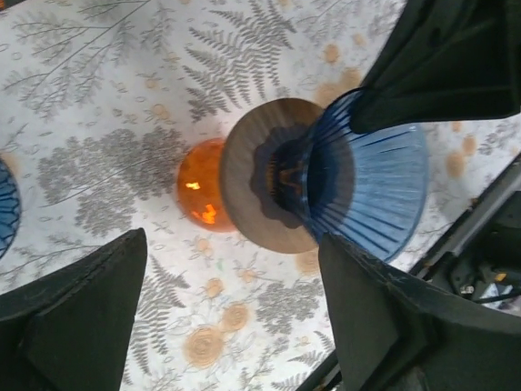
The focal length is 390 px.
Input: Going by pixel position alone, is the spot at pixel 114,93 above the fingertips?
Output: Yes.
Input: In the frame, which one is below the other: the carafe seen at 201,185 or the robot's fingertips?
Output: In the frame, the robot's fingertips are below the carafe seen at 201,185.
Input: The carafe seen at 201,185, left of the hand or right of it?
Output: That's left.
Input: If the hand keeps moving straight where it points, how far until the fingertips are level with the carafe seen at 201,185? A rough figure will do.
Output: The carafe seen at 201,185 is 15 centimetres ahead.
